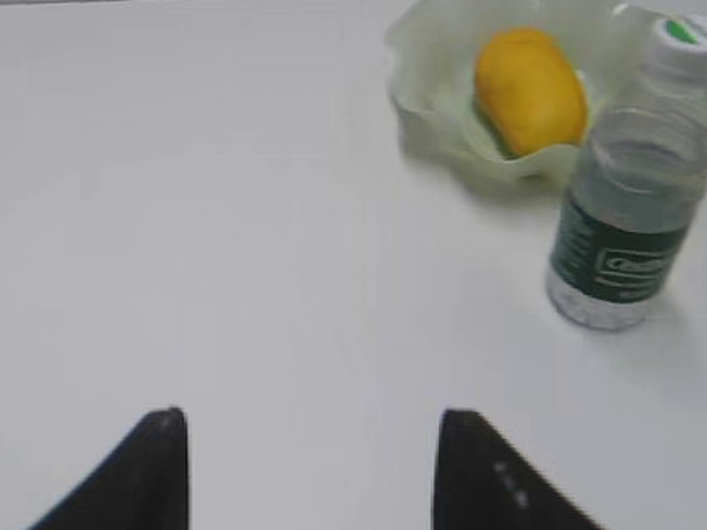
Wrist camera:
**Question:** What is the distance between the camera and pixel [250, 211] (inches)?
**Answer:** 20.3in.

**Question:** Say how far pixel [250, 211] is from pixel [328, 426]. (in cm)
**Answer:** Just about 16.5cm.

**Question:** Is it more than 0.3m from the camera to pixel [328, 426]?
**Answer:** Yes.

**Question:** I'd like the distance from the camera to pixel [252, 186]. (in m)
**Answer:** I'd estimate 0.532m.

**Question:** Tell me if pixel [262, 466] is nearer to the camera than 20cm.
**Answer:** No.

